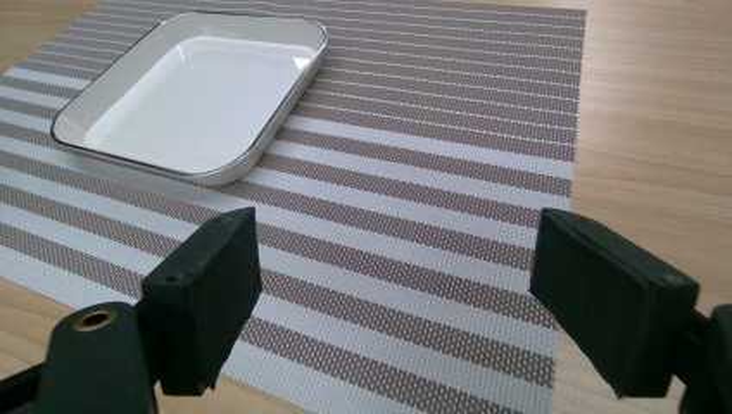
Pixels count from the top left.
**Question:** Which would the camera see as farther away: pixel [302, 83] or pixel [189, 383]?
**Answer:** Pixel [302, 83]

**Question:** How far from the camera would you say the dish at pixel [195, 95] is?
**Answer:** 0.267 m

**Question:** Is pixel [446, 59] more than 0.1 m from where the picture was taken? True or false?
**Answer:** True

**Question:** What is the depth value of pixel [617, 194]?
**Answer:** 0.180 m

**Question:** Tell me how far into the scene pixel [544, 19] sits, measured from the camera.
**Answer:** 0.268 m

